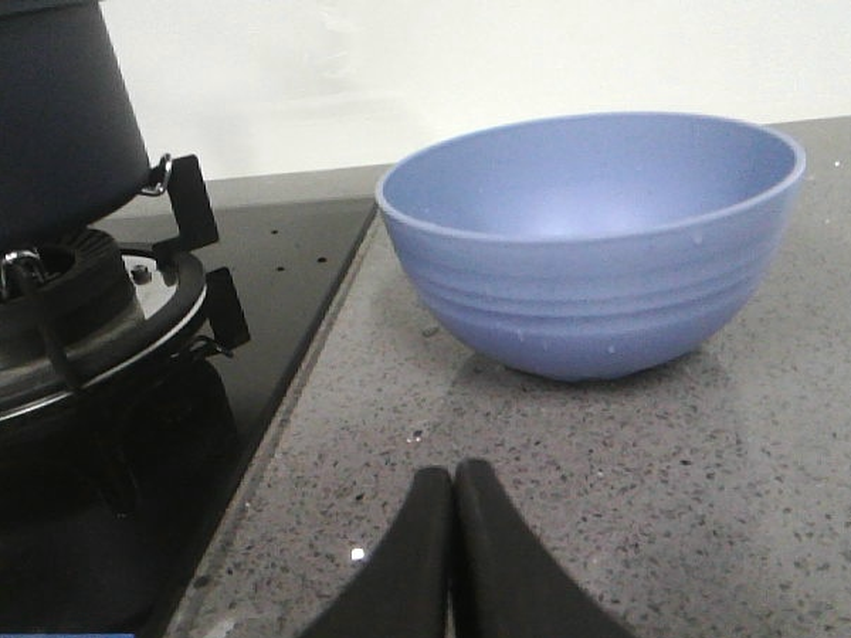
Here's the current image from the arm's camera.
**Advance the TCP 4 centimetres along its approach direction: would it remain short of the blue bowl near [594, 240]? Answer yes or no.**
Yes.

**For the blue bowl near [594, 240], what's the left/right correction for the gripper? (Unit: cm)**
Right by 3.8 centimetres.

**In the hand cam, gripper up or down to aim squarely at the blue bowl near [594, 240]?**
Up.

